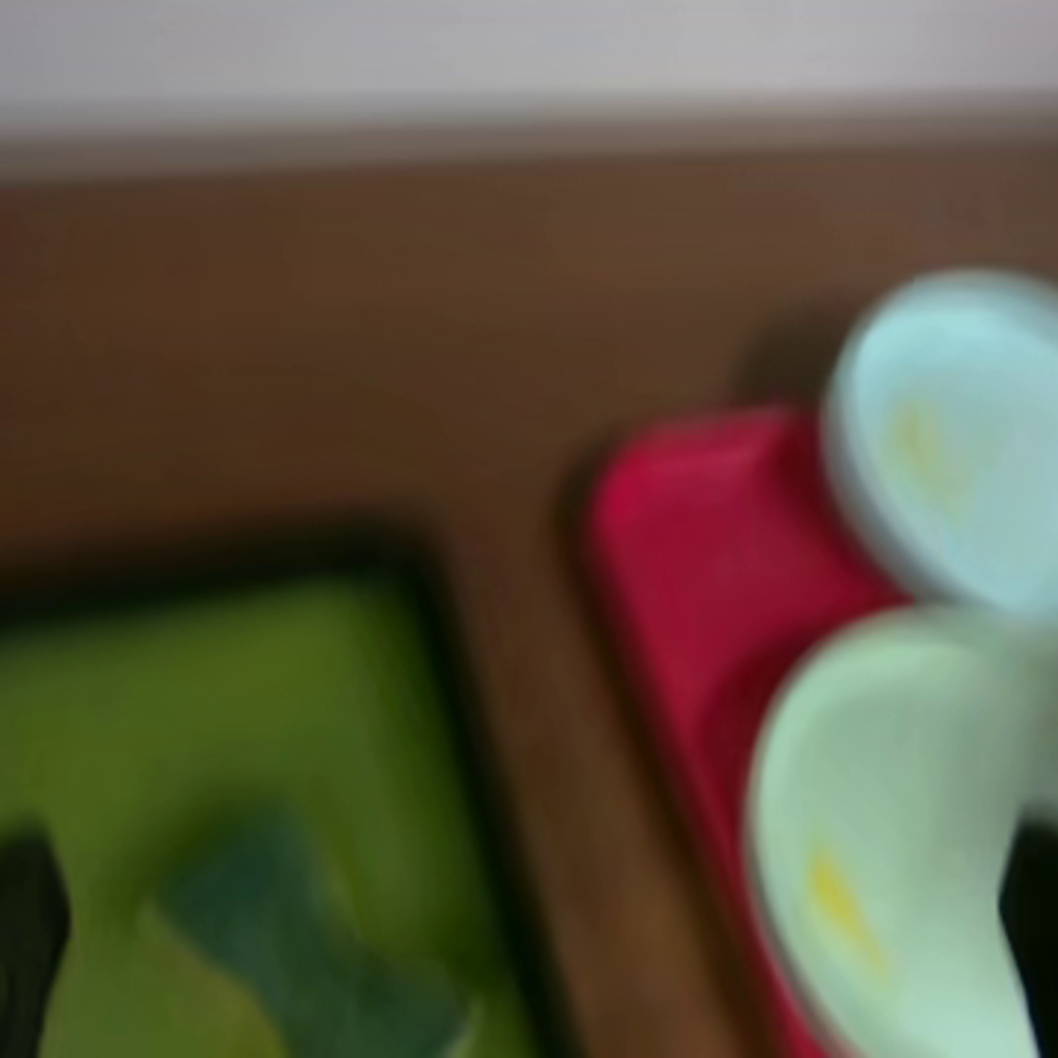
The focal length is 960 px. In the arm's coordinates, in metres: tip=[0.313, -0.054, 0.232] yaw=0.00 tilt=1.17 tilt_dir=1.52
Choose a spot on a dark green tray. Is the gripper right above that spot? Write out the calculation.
Dark green tray: pixel (189, 736)
Where the gripper would land: below the picture
Gap right in the picture ≈ -0.099 m
Gap up in the picture ≈ 0.131 m
Picture right, in the arm's axes = (cos(yaw), sin(yaw)) = (cos(0.00), sin(0.00)) = (1.000, 0.000)
Picture up, in the arm's axes = (-sin(yaw), cos(yaw)) = (0.000, 1.000)
Move = gap right × picture right + gap up × picture up = -0.099 × (1.000, 0.000) + 0.131 × (0.000, 1.000) = (-0.099, 0.131) m
New position = tip + move = (0.313, -0.054) + (-0.099, 0.131) = (0.214, 0.077) m
Length of the move = √((-0.099)² + 0.131²) = 0.164 m
Lined up (within 0.02 m)? 0.164 ≥ 0.02, so no
